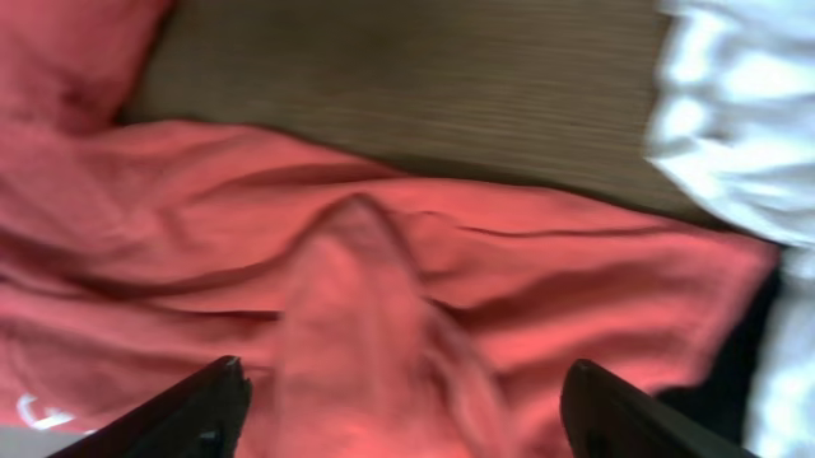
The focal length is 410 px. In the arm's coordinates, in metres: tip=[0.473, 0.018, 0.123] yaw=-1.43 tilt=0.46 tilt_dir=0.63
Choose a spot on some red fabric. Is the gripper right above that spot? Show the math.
Red fabric: at (409, 297)
Going straight down, the gripper lands at: (459, 287)
Error right in the picture ≈ -0.028 m
Error up in the picture ≈ -0.007 m
Picture right, in the arm's axes = (cos(yaw), sin(yaw)) = (cos(-1.43), sin(-1.43)) = (0.140, -0.990)
Picture up, in the arm's axes = (-sin(yaw), cos(yaw)) = (0.990, 0.140)
Move = error right × picture right + error up × picture up = -0.028 × (0.140, -0.990) + (-0.007) × (0.990, 0.140) = (-0.011, 0.027) m
New position = tip + move = (0.473, 0.018) + (-0.011, 0.027) = (0.462, 0.045) m
Length of the move = √((-0.011)² + 0.027²) = 0.029 m
Lined up (within 0.02 m)? 0.029 ≥ 0.02, so no
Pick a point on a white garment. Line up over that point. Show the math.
White garment: at (731, 135)
Going straight down, the gripper lands at: (459, 287)
Error right in the picture ≈ 0.118 m
Error up in the picture ≈ 0.074 m
Picture right, in the arm's axes = (cos(yaw), sin(yaw)) = (cos(-1.43), sin(-1.43)) = (0.140, -0.990)
Picture up, in the arm's axes = (-sin(yaw), cos(yaw)) = (0.990, 0.140)
Move = error right × picture right + error up × picture up = 0.118 × (0.140, -0.990) + 0.074 × (0.990, 0.140) = (0.090, -0.106) m
New position = tip + move = (0.473, 0.018) + (0.090, -0.106) = (0.563, -0.088) m
Length of the move = √(0.090² + (-0.106)²) = 0.139 m
Already lined up (within 0.02 m)? 0.139 ≥ 0.02, so no
